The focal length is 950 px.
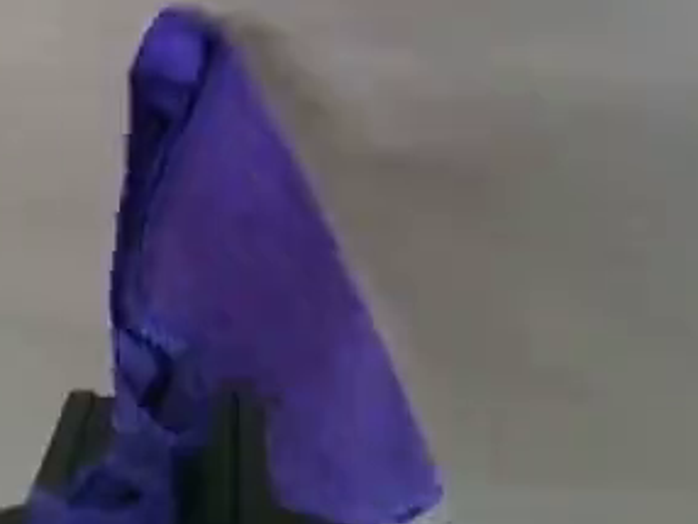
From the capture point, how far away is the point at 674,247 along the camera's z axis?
1.333 feet

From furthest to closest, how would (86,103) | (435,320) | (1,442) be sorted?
(1,442) > (435,320) > (86,103)

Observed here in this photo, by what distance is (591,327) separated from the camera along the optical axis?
1.401 feet

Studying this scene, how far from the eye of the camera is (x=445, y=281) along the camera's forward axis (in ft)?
1.391

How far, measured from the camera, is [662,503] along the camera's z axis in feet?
1.517

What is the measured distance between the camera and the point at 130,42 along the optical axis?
1.277ft

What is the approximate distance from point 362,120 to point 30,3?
0.152 metres

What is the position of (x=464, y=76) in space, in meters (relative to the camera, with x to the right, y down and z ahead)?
(0.046, -0.075, 0.382)

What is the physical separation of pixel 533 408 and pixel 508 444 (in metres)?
0.023

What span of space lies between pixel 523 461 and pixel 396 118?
175 mm

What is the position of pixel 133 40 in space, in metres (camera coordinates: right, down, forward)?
(-0.092, -0.095, 0.389)

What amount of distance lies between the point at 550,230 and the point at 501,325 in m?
0.050

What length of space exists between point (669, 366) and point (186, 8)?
256 mm

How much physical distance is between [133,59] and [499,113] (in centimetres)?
15.5

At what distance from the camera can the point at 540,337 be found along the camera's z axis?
431 mm

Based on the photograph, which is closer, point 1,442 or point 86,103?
point 86,103

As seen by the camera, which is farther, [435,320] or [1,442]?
[1,442]

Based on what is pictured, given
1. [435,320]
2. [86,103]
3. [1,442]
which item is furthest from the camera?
[1,442]

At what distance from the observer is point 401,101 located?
15.32 inches

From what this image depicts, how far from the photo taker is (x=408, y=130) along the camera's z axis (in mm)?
395

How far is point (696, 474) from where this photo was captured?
454 mm

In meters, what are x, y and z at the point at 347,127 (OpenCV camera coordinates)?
(-0.001, -0.057, 0.397)
